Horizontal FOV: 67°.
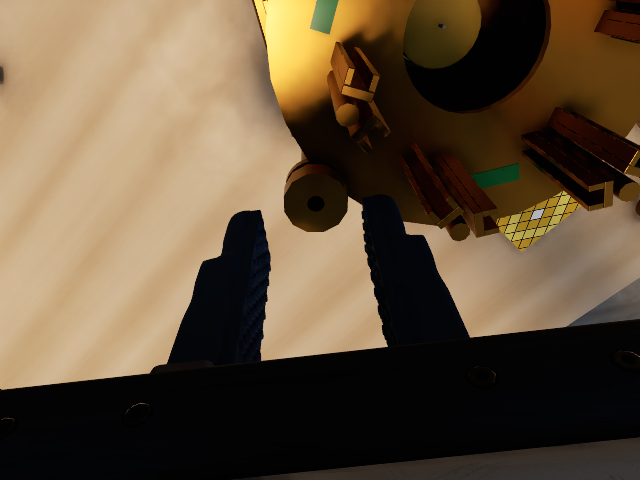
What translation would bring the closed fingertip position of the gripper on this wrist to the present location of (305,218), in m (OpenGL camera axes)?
(-0.004, 0.005, -0.022)

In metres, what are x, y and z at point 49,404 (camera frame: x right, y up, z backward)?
(-0.042, -0.025, -0.075)

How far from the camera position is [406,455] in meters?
0.061

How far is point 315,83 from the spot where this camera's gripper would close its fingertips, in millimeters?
54

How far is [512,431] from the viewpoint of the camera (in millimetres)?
61

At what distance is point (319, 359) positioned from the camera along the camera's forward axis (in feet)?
0.250

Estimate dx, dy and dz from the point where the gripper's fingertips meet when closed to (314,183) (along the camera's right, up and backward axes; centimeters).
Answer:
(0.0, 1.7, -1.5)

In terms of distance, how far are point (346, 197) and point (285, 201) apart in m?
0.023

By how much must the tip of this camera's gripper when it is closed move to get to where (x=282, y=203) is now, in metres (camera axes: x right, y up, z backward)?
(-0.024, 0.021, -0.164)

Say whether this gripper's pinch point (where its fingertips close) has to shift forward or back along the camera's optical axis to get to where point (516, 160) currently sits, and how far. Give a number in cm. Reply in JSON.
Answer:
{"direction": "forward", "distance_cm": 2.9}

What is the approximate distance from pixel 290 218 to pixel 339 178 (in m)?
0.024

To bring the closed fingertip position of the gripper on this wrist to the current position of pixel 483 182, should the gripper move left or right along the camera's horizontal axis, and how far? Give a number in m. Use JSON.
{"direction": "right", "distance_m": 0.068}

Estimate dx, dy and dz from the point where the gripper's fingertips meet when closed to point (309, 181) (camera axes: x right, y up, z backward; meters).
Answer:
(-0.002, 0.018, -0.015)

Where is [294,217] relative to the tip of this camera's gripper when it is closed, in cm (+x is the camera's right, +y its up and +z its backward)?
(-0.8, 0.5, -2.2)

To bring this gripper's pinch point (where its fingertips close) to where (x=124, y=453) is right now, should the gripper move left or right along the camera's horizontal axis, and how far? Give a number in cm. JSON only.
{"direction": "left", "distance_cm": 2.5}

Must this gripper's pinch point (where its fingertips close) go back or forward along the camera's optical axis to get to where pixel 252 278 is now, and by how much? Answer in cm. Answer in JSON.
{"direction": "back", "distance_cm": 3.7}

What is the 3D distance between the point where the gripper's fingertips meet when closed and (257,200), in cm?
16.8

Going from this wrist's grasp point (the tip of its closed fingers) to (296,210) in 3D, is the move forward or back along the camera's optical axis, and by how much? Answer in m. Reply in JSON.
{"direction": "forward", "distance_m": 0.021}

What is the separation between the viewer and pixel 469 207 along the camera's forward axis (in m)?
0.150

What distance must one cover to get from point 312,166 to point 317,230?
0.025m
